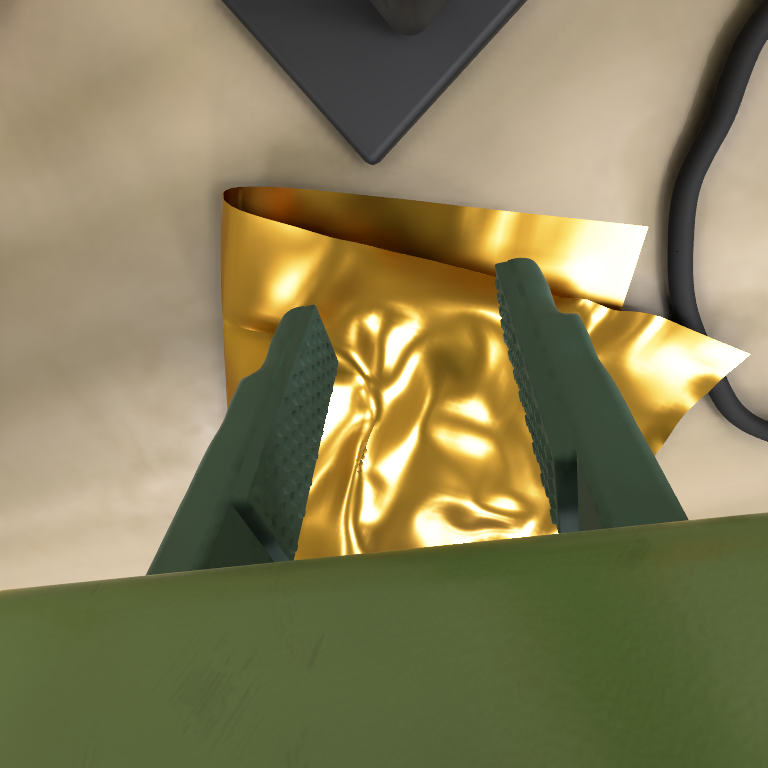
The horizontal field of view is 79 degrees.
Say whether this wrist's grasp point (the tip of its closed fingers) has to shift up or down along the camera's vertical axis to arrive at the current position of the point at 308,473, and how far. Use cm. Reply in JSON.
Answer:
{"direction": "down", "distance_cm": 4.7}

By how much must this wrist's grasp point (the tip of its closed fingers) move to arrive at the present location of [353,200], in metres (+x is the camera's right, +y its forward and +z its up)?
(-0.020, 0.029, 0.043)

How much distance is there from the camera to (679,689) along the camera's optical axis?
3.4cm

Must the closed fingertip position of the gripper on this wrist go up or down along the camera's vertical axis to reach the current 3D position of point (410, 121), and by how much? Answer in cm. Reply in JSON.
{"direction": "up", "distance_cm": 6.1}

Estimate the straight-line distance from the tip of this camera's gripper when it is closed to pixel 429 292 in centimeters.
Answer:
3.2

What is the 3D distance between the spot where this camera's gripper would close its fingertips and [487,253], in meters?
0.051

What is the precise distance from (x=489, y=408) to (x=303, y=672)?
0.544 feet

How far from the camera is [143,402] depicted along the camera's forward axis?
8.79 inches

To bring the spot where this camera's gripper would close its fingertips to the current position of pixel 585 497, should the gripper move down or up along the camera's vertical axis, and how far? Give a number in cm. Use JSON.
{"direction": "down", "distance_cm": 4.2}

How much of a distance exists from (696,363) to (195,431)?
22.0 centimetres

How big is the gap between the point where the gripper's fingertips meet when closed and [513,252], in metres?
0.057

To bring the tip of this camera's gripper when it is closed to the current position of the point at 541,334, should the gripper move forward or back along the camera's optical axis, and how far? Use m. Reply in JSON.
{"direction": "back", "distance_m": 0.051}

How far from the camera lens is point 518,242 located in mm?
174

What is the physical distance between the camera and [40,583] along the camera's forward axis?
0.288 m

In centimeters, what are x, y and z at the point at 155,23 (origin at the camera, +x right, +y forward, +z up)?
(-7.8, 15.8, 12.2)

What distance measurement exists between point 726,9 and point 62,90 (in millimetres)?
223

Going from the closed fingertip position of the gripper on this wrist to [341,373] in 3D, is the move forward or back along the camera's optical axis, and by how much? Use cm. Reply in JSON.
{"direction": "forward", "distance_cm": 5.6}

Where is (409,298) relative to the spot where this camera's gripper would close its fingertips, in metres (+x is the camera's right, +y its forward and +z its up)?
(0.002, 0.033, 0.007)

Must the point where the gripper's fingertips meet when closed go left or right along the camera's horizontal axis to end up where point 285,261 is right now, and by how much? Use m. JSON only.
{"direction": "left", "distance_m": 0.043}

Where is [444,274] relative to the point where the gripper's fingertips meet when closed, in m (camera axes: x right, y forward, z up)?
(0.013, 0.020, 0.013)
